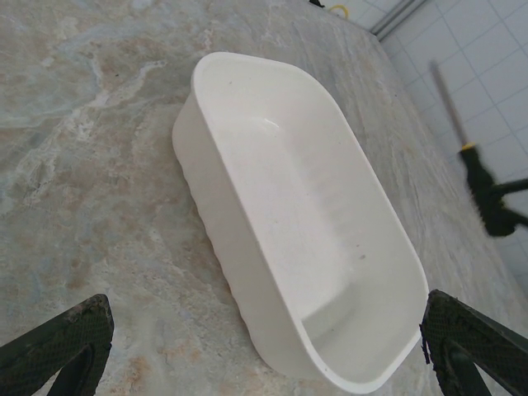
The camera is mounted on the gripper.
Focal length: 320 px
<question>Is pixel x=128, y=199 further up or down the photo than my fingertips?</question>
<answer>up</answer>
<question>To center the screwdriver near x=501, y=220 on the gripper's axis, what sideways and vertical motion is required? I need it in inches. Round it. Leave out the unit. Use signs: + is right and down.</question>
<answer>9, 3</answer>
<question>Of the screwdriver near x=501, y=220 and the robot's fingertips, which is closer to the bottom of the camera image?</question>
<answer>the robot's fingertips</answer>
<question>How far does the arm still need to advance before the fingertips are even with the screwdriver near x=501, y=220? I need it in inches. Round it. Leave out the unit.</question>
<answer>7</answer>
